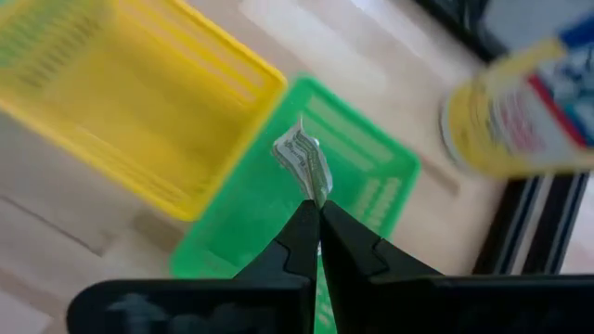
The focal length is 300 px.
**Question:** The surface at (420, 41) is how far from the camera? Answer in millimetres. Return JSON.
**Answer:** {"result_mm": 314}

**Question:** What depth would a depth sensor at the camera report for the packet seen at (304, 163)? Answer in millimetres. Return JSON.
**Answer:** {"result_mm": 115}

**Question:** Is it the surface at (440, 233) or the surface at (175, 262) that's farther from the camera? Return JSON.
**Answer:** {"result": "surface at (440, 233)"}

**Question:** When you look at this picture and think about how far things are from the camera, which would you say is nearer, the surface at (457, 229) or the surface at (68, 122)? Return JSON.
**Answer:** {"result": "surface at (68, 122)"}

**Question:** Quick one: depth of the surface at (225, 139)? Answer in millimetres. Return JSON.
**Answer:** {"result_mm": 239}

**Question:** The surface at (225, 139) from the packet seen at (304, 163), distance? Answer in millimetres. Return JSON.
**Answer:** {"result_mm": 139}

